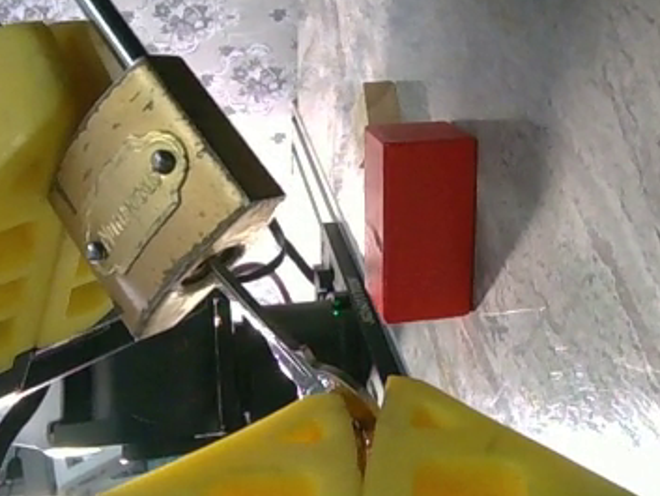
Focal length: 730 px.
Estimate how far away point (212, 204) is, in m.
0.09
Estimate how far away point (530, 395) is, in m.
0.20
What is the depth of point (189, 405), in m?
0.35
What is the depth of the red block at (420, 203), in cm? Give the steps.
Actual size ≈ 6.2 cm
Edges: (420, 124), (420, 319)
Size in the image = 319 - 124 = 195 px
Depth = focal length * actual size / size in the image = 730 * 6.2 / 195 = 23.2 cm
